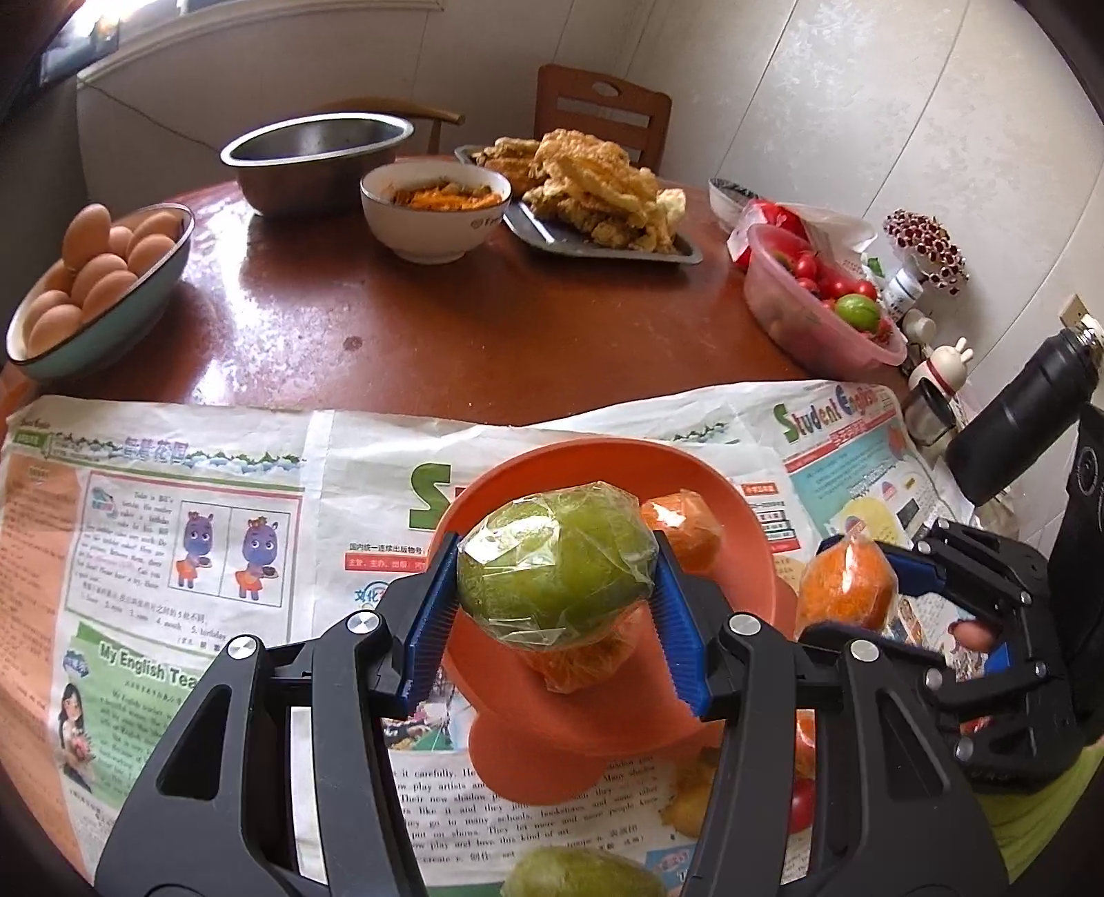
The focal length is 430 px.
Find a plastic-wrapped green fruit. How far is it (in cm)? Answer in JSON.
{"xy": [556, 556], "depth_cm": 9.4}
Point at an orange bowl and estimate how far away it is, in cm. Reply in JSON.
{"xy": [749, 553], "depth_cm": 18.9}
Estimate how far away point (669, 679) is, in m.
0.16
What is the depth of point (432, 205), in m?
0.28
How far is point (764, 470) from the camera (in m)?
0.25
